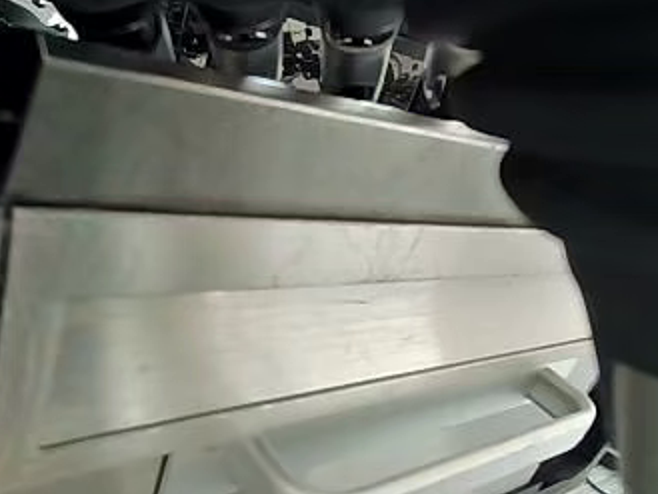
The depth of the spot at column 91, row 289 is 95 mm.
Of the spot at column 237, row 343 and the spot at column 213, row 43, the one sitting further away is the spot at column 237, row 343.
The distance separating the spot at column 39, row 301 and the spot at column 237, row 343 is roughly 44 mm.
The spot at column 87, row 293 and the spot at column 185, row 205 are 20 mm apart.
